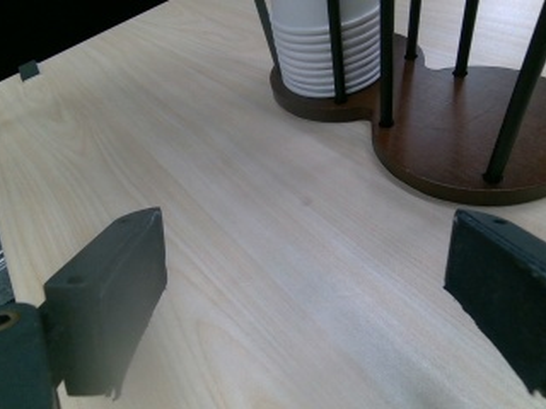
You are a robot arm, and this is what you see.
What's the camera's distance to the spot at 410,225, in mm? Maybe 175 mm.
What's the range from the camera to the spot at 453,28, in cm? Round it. Estimated at 29 cm.
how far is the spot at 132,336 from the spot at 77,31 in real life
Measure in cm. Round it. About 120 cm, straight-line.
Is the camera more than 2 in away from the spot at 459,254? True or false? True
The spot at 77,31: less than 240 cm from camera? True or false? True
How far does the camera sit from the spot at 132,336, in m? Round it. 0.08 m.
